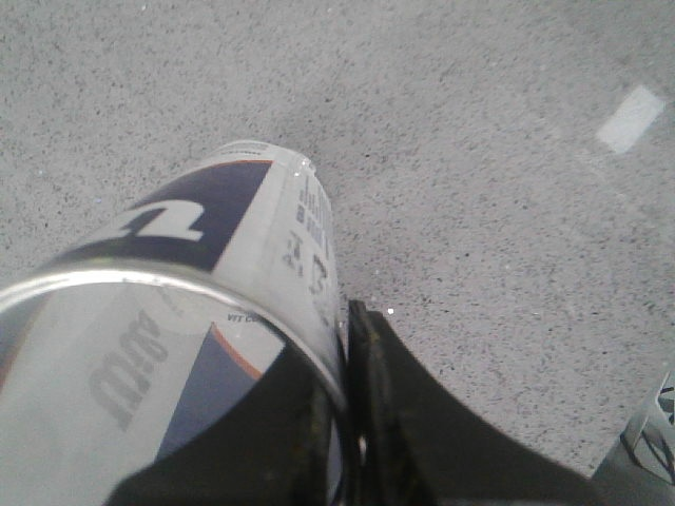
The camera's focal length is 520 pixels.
**Does the camera see the can near (242, 242) at a greater distance than point (316, 138)?**
No

**Can you tell how far point (200, 27) is from the camera in inches?**
14.5 in

**Distance of point (363, 376) from camera < 7.2 in?**
Yes

**Tell which is farther away: point (140, 304) or point (134, 155).**
Point (134, 155)

**Next, the distance between the can near (242, 242) and point (363, 376). [inches]**
1.4 in

**How far back from point (377, 442) is point (102, 286) along the optical axis in inches?**
2.7 in

**What is the distance between point (377, 442) and point (140, 304), measured point to point in inches?**
4.2 in

